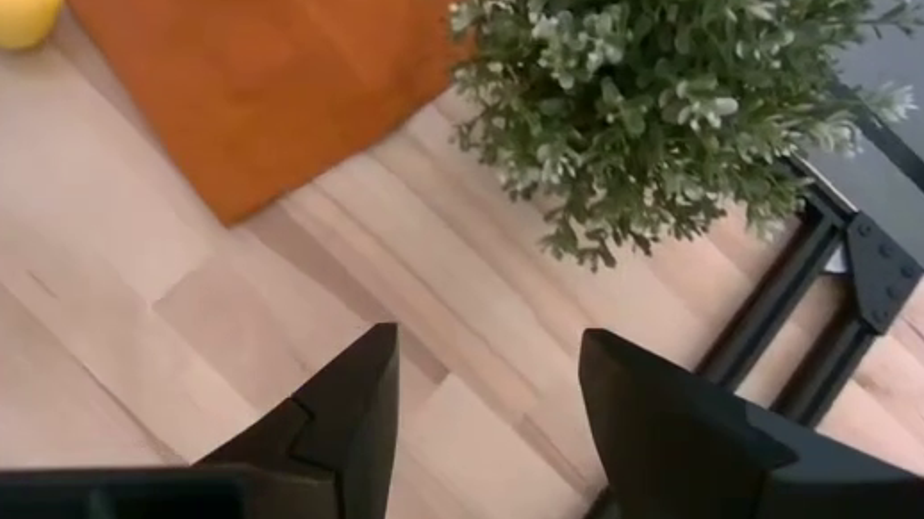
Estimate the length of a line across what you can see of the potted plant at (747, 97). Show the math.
True size ≈ 17.9 cm
Opposite edges: (466, 97), (910, 97)
Size in pixels = 910 − 466 = 444 px
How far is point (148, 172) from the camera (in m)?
0.34
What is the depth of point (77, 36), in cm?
35.3
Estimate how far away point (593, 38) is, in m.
0.20
